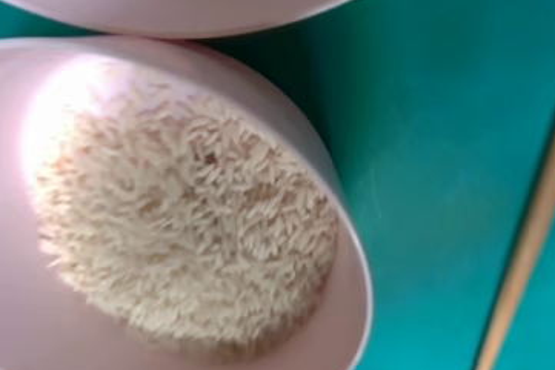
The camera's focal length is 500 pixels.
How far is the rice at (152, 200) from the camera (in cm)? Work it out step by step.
Physical size ≈ 9.0 cm
Opposite edges: (48, 136), (317, 301)
Size in pixels = sqrt((317 - 48)^2 + (301 - 136)^2) = 316 px
Distance = focal length * physical size / size in pixels = 500 * 9.0 / 316 = 14.2 cm
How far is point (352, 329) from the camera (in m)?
0.128
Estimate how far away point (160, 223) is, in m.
0.146
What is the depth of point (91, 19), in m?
0.106
